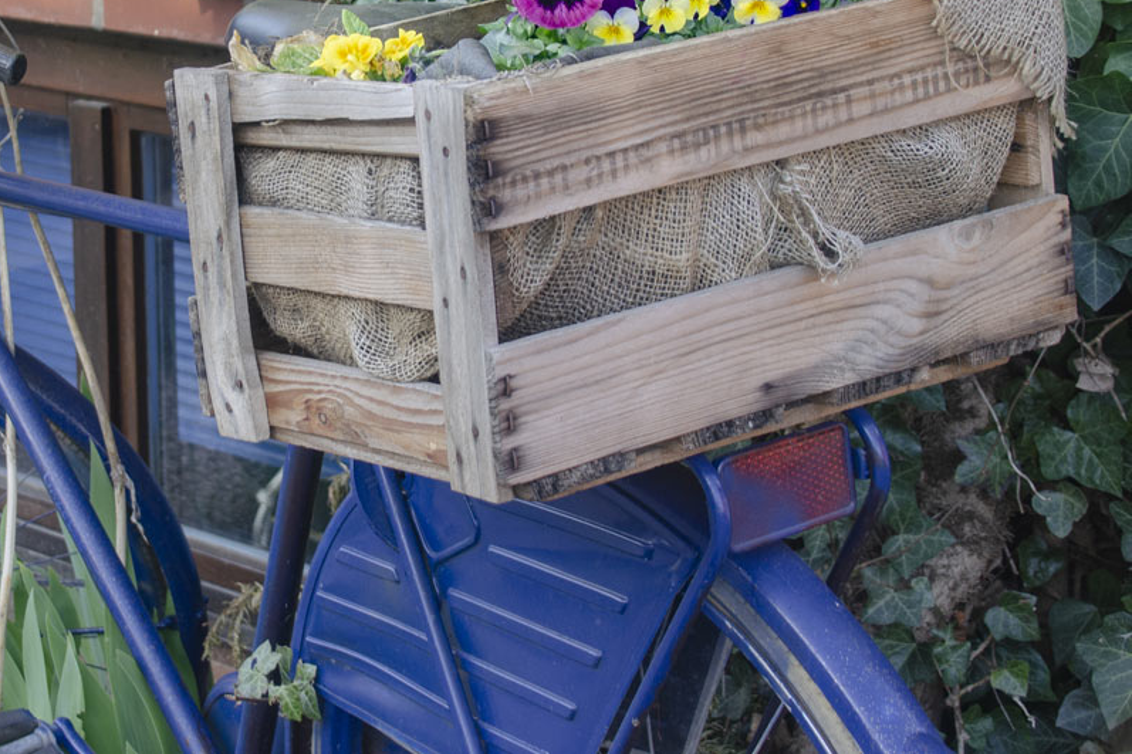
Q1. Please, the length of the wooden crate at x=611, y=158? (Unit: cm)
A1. 50 cm

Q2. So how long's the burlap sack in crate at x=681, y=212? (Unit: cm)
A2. 49 cm

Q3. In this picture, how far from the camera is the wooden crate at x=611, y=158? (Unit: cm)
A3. 138 cm

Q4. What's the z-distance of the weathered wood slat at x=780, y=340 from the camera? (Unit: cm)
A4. 144 cm

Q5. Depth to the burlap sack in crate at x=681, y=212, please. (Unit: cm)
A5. 141 cm

